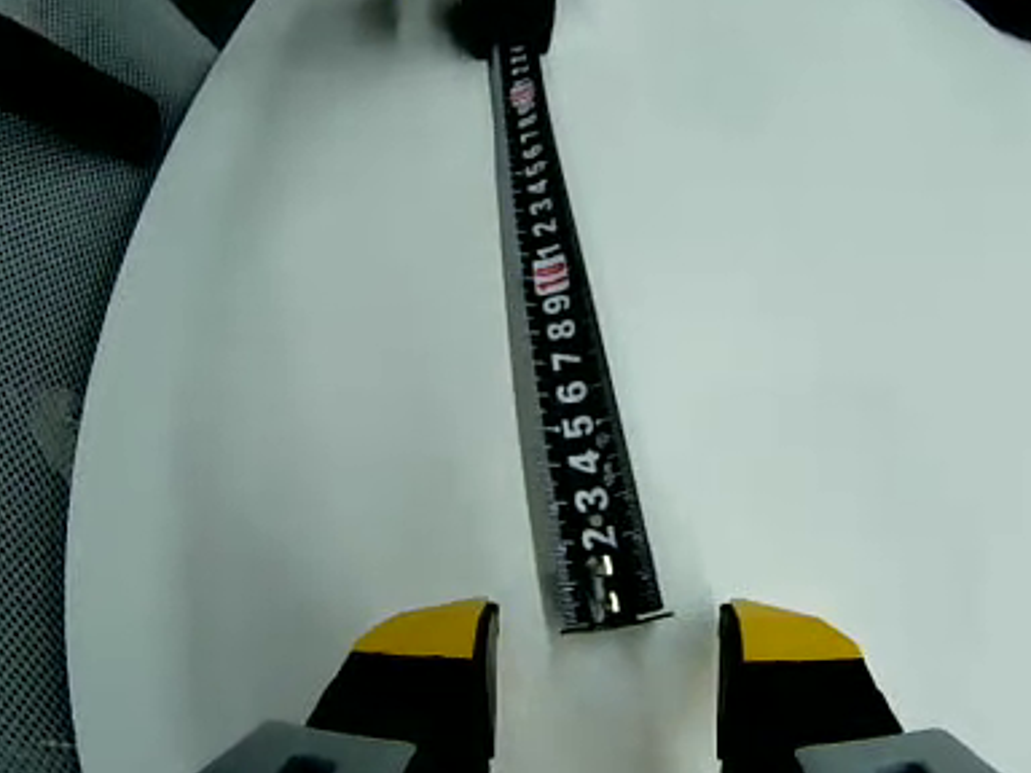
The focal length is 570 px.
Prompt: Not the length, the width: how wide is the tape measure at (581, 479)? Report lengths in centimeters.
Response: Approx. 2.6 cm.

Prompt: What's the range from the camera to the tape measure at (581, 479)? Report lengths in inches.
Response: Approx. 5.5 in.

